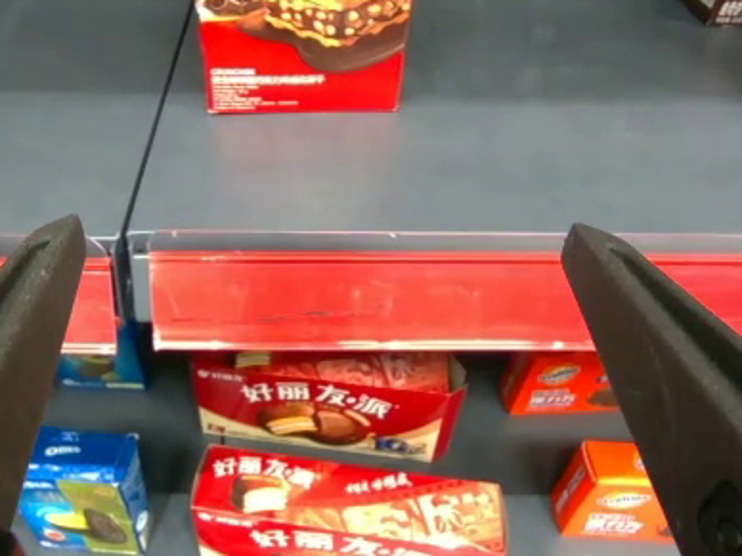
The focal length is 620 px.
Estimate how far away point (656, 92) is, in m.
0.35
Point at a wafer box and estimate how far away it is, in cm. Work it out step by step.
Pixel: (306, 522)
Edge pixels: (193, 505), (505, 549)
Size in pixels = sqrt((505 - 193)^2 + (549 - 505)^2) = 315 px
True size: about 24.5 cm
Distance = focal length * true size / size in pixels = 620 * 24.5 / 315 = 48.2 cm
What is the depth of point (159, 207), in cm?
27.6
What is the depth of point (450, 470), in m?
0.62
